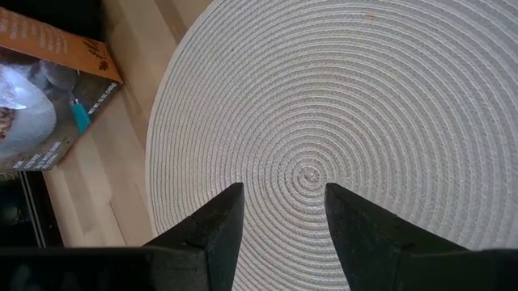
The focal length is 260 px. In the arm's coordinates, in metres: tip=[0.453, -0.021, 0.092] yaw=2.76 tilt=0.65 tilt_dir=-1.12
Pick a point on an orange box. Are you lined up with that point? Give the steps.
Orange box: at (60, 77)
Where the gripper would land if it went straight down: (339, 182)
Gap right in the image ≈ -0.252 m
Gap up in the image ≈ 0.101 m
Image right, in the arm's axes = (cos(yaw), sin(yaw)) = (cos(2.76), sin(2.76)) = (-0.928, 0.372)
Image up, in the arm's axes = (-sin(yaw), cos(yaw)) = (-0.372, -0.928)
Move = gap right × image right + gap up × image up = -0.252 × (-0.928, 0.372) + 0.101 × (-0.372, -0.928) = (0.196, -0.187) m
Target = tip + move = (0.453, -0.021) + (0.196, -0.187) = (0.649, -0.208) m
Length of the move = √(0.196² + (-0.187)²) = 0.271 m
Lined up (within 0.02 m)? 0.271 ≥ 0.02, so no
